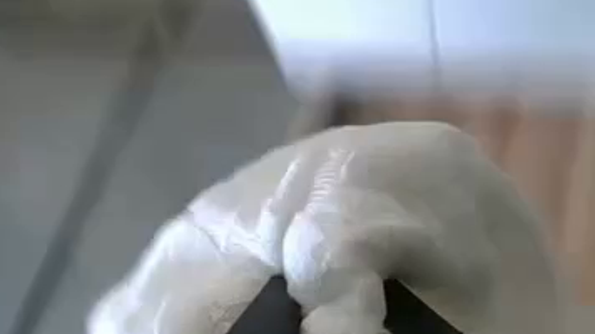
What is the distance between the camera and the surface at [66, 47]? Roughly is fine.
8ft

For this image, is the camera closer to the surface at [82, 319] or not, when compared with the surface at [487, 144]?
no

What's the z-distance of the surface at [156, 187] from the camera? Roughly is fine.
6ft

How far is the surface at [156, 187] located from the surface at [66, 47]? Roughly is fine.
4ft

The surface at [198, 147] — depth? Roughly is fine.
6ft

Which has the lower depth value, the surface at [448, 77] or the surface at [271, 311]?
the surface at [271, 311]

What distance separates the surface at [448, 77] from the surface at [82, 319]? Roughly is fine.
5ft

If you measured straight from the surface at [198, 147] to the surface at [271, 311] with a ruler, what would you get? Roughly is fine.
6ft

